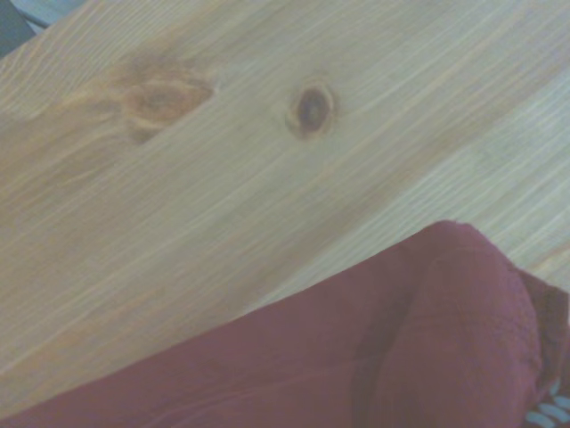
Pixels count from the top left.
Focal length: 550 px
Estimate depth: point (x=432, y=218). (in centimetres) 18.1 cm
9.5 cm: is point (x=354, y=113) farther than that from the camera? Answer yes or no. Yes
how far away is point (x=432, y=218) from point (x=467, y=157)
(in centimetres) 2.5 cm
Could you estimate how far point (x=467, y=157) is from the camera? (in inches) 7.4 in
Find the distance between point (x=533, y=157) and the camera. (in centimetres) 18.2 cm
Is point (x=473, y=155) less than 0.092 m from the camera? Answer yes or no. No
